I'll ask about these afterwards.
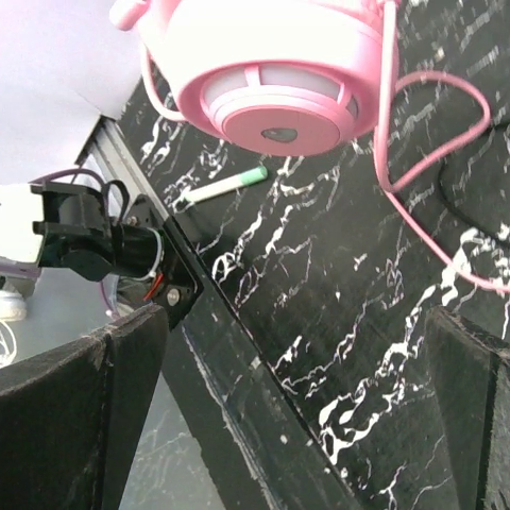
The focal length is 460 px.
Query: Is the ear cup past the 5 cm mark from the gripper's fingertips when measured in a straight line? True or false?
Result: True.
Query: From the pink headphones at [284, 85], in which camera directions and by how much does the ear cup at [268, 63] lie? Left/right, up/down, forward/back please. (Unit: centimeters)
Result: 0.6 left, 0.6 up and 0.6 back
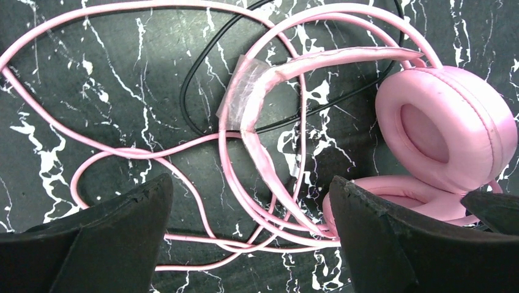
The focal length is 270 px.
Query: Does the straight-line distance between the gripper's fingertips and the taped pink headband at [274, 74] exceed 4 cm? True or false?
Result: True.
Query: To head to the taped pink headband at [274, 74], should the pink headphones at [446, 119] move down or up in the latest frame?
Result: up
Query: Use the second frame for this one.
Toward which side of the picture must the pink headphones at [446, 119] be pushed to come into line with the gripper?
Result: left
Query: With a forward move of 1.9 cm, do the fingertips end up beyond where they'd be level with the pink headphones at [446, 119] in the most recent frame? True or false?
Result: False.
